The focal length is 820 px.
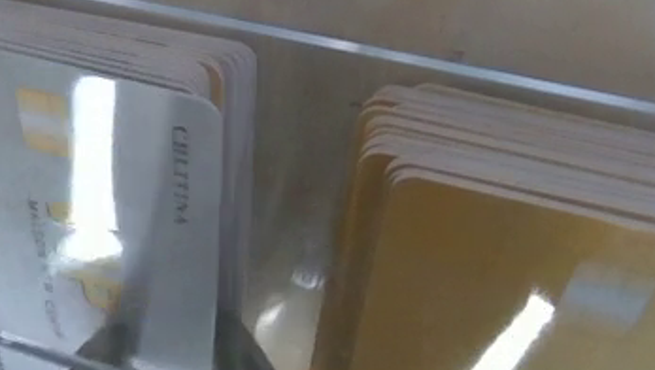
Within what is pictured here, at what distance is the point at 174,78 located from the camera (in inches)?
4.11

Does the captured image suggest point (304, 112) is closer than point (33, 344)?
Yes

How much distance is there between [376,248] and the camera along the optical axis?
0.10 m

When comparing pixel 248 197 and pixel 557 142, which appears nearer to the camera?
pixel 557 142

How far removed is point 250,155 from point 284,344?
47mm

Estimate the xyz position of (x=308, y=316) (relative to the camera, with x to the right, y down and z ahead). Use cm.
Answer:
(-0.4, 2.4, 15.0)

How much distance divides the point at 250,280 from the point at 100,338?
3.0 cm

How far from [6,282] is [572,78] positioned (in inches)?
3.79

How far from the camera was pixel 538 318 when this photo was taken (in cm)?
10.3

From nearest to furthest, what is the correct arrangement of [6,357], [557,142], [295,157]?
[557,142]
[295,157]
[6,357]

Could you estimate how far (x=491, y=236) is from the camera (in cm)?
9.8

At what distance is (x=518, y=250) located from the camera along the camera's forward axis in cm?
9.8

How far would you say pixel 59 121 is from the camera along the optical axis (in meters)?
0.11

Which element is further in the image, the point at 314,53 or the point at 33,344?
the point at 33,344

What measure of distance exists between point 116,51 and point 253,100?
0.02 m

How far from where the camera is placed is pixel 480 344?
0.355 feet

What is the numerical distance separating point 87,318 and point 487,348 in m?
0.07

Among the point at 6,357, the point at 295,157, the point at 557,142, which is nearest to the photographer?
the point at 557,142

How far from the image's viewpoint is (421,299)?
4.17 inches

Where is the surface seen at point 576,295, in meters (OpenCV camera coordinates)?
(0.028, 0.013, 0.100)

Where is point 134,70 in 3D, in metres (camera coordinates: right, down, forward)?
(-0.025, -0.015, 0.105)

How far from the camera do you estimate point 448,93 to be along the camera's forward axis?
112mm
